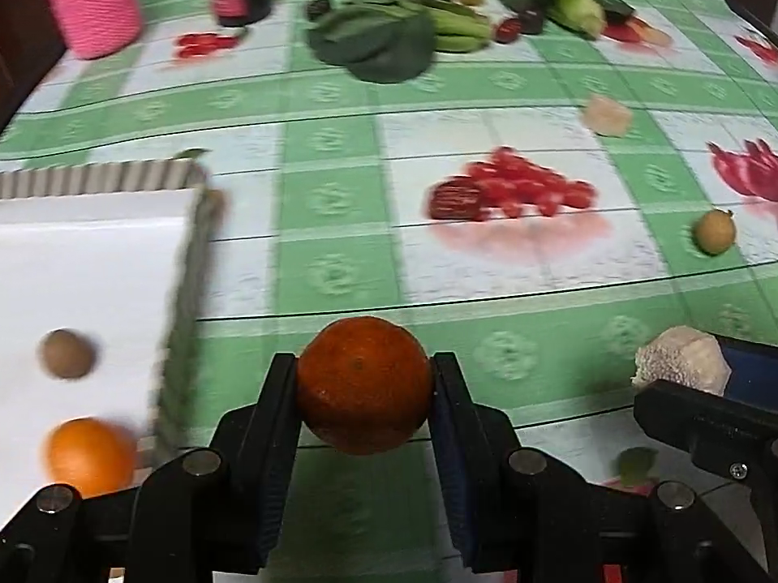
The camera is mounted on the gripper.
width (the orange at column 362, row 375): 3.0 centimetres
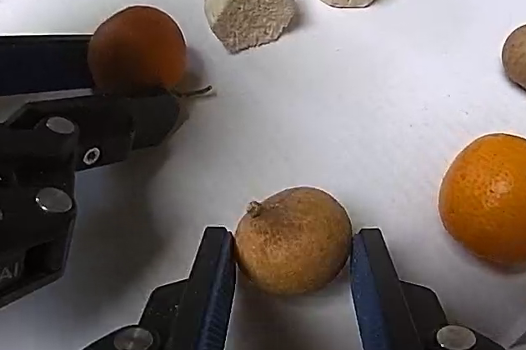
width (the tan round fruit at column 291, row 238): 2.7 centimetres
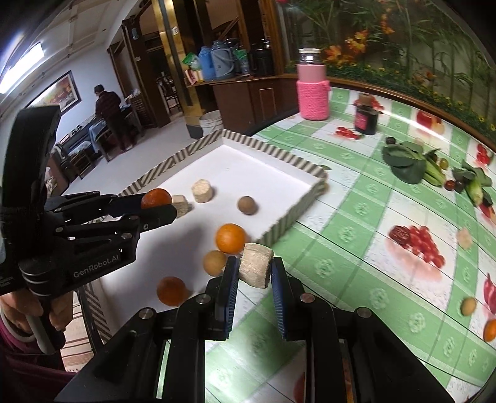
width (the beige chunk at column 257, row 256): 1.7 centimetres
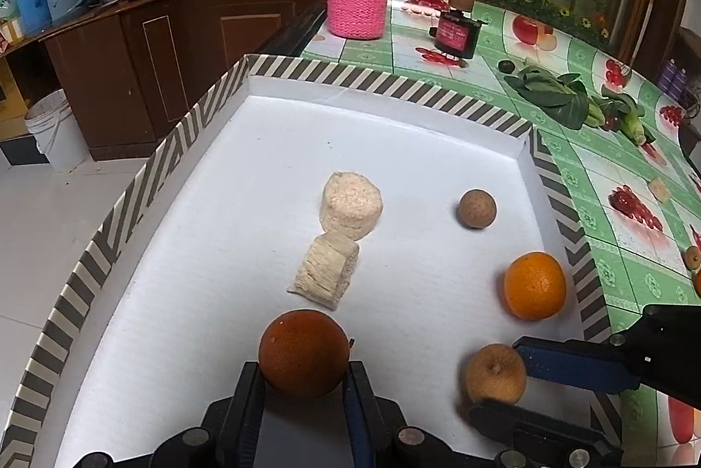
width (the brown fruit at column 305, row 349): 3.0 centimetres
